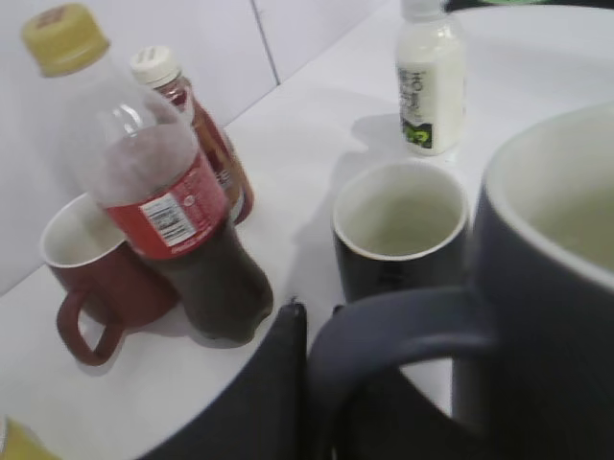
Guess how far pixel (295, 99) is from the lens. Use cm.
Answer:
54.9 centimeters.
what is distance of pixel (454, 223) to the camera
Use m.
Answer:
0.297 meters.
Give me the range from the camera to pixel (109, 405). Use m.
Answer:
0.333 meters.
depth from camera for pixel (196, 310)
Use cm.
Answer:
31.3 centimeters.
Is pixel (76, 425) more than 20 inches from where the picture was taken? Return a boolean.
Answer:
False
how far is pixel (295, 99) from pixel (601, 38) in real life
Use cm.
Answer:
32.7 centimeters.
